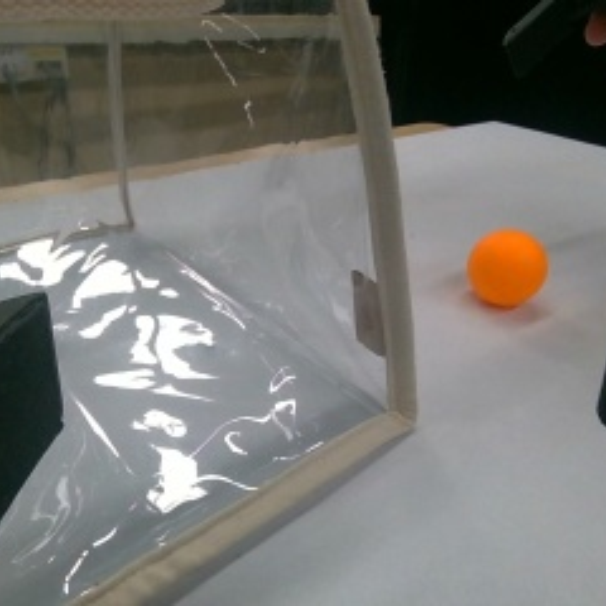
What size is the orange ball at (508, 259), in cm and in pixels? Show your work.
Actual size ≈ 4.2 cm
Edges: (508, 228), (508, 309)
Apparent size = 309 - 228 = 81 px
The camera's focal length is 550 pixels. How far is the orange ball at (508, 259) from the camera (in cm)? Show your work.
Distance from the camera = focal length · actual size / apparent size = 550 · 4.2 / 81 = 28.5 cm
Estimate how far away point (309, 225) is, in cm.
25.4
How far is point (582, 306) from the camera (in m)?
0.301
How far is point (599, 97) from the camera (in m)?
0.935
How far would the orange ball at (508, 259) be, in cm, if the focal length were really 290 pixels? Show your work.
Distance from the camera = focal length · actual size / apparent size = 290 · 4.2 / 81 = 15.0 cm
